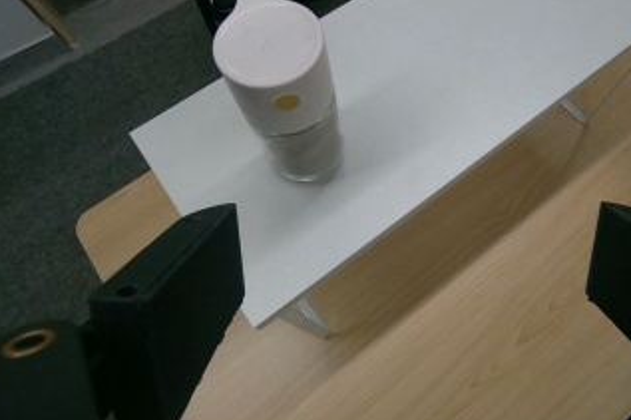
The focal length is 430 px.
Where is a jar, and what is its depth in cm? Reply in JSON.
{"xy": [277, 84], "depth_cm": 24.3}
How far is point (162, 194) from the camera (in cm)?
63.3
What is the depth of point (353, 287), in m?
0.573
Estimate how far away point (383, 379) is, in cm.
52.6
